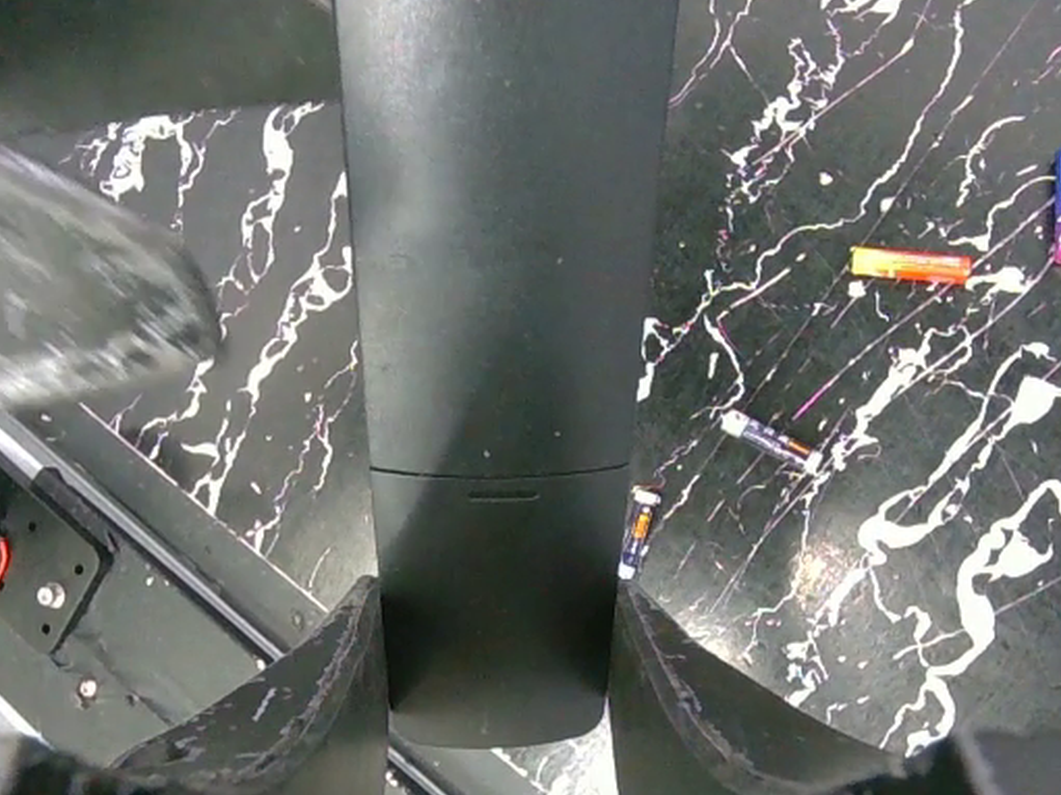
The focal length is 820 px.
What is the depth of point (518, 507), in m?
0.12
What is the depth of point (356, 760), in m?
0.09
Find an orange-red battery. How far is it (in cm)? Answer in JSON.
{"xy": [895, 264], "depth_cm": 32.1}
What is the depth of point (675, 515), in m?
0.35
